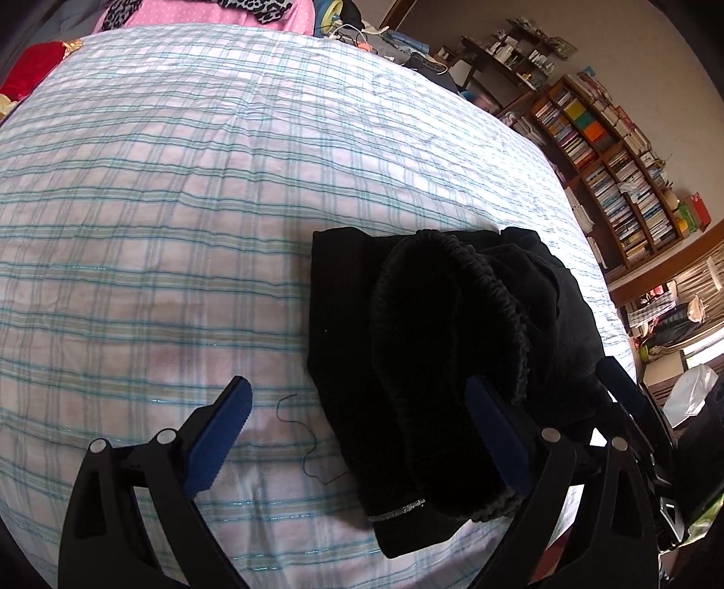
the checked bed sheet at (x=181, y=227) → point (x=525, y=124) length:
107.8 in
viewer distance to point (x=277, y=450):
5.4 in
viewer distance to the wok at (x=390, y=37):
can't see any wok
